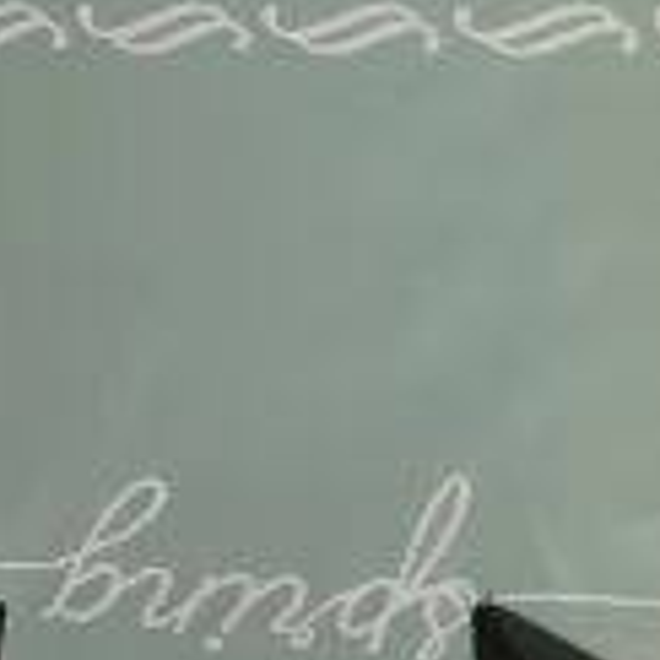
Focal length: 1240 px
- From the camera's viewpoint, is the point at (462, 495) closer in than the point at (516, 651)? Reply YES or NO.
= NO
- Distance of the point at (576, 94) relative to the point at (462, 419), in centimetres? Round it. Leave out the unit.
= 7
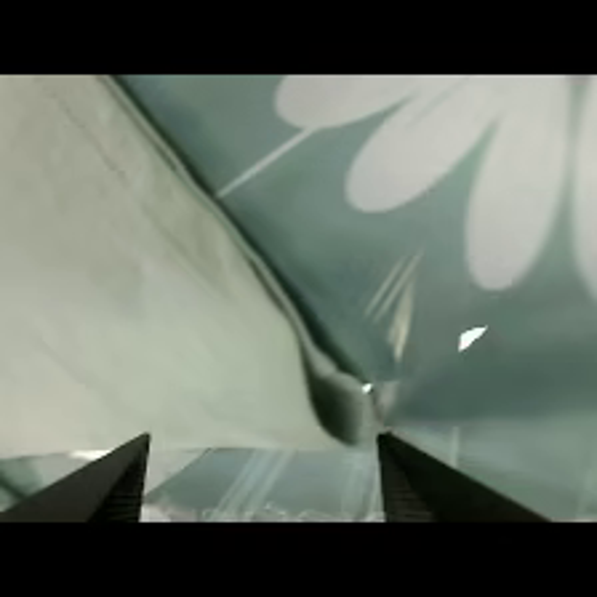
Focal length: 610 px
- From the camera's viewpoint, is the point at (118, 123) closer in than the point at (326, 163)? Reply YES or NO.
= NO
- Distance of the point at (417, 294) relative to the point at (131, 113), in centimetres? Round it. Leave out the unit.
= 8
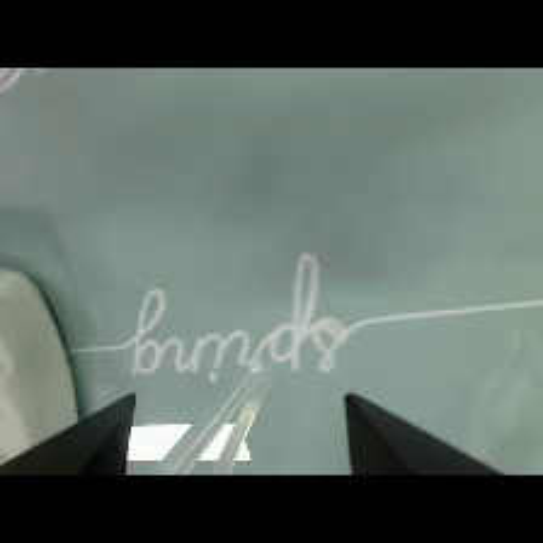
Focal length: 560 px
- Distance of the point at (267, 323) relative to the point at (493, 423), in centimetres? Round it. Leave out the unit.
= 9
